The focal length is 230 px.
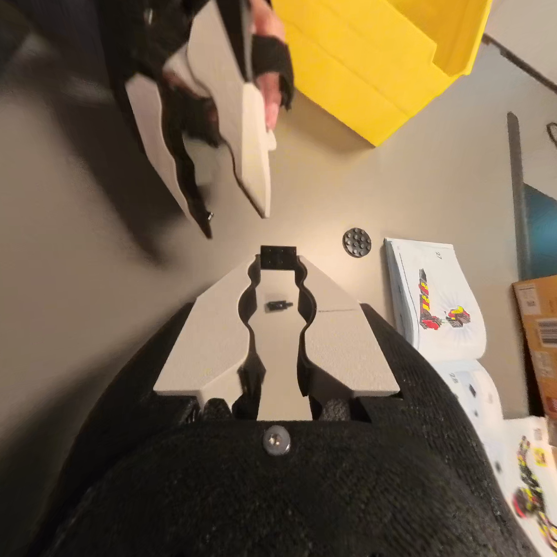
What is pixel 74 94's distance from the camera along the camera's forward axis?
0.640 ft

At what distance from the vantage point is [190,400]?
0.062 metres

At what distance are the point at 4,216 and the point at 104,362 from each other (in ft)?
0.407

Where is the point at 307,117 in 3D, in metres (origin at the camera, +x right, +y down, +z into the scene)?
(0.033, -0.183, 0.265)

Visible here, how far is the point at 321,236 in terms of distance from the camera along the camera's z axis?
9.36 inches

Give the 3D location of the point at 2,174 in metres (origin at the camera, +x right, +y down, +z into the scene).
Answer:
(-0.199, -0.075, 0.168)

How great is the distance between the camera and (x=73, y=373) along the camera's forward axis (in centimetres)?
15.7

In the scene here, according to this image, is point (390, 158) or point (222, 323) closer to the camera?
point (222, 323)

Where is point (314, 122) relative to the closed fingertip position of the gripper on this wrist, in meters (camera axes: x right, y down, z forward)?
(0.042, -0.165, 0.113)

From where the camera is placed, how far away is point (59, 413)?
0.495 ft

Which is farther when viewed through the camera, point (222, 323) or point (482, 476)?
point (222, 323)

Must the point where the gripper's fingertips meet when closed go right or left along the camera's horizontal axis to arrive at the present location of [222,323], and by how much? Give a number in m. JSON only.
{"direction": "left", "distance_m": 0.020}

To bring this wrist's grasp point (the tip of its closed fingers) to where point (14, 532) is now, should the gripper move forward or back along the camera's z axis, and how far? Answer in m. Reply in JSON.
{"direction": "back", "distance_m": 0.019}

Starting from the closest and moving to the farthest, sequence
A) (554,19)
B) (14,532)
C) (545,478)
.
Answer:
(14,532) < (545,478) < (554,19)

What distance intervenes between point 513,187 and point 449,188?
0.454 feet

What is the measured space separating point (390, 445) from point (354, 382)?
18 mm

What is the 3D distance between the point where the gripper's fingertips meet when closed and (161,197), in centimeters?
12.3

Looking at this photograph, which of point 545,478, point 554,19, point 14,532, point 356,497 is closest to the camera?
point 356,497

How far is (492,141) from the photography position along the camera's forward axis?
1.200ft

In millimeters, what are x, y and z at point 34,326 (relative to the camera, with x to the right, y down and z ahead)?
(-163, 32, 156)

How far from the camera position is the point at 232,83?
0.383 ft

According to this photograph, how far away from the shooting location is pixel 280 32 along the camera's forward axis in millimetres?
144

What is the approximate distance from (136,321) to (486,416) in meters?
0.336

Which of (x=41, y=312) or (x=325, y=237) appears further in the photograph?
(x=325, y=237)

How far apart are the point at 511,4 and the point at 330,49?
294.4 cm

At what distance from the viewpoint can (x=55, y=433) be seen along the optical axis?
0.487 feet

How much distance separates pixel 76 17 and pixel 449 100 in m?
0.466
